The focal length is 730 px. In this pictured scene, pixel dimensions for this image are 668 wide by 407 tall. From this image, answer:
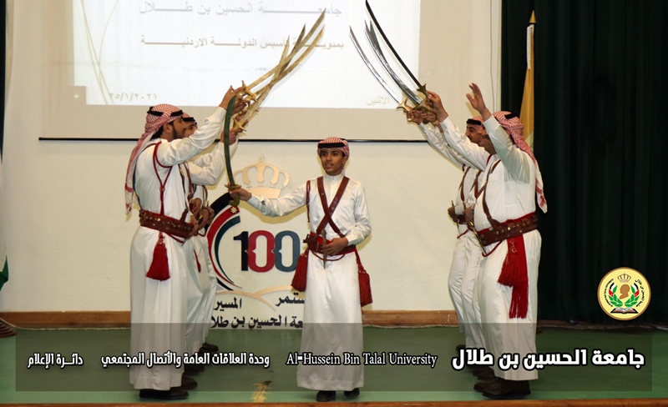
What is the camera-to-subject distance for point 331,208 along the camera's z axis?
14.0 feet

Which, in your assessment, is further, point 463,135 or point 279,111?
point 279,111

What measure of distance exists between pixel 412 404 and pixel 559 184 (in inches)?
135

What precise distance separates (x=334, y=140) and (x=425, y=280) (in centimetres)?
255

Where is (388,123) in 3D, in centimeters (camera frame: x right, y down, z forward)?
(48, -70, 637)

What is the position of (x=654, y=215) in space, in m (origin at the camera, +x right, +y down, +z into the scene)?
(2.88, 0.11, 6.54)

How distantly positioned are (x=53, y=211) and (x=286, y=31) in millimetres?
2568

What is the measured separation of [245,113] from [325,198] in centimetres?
84

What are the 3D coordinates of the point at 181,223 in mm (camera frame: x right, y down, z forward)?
(-895, 120, 4270)

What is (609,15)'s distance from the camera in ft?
20.8

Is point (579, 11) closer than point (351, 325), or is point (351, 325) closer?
point (351, 325)

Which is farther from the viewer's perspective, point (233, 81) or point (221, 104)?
point (233, 81)

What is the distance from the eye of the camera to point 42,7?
6191 mm

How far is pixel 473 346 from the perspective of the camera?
5.07 metres

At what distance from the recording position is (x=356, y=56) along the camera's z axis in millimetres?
6402

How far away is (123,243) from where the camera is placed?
635cm

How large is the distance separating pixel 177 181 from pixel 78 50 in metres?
2.63

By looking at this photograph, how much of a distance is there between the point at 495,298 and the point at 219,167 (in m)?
2.02

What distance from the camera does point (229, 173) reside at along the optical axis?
4031 millimetres

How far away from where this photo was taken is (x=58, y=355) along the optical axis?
521 cm

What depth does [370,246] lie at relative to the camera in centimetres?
645
